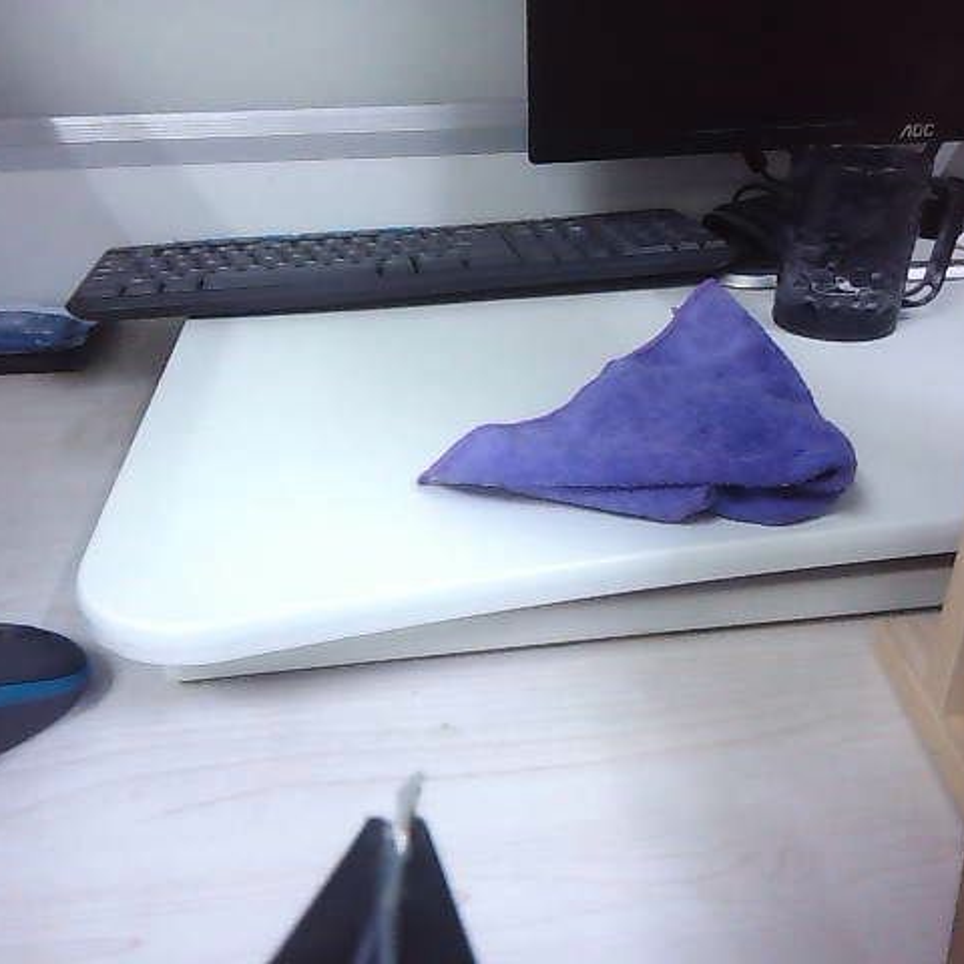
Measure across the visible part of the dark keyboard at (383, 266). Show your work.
Real span ≈ 43.7 cm
Opposite edges: (79, 287), (725, 244)
Apparent span = √((725 − 79)² + (287 − 244)²) = 647 px
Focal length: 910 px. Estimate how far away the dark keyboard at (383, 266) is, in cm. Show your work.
Depth = focal length × real span / apparent span = 910 × 43.7 / 647 = 61.5 cm
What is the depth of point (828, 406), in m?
0.470
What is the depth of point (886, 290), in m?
0.535
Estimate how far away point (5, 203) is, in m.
0.686
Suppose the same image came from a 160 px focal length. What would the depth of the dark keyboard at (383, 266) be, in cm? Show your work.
Depth = focal length × real span / apparent span = 160 × 43.7 / 647 = 10.8 cm
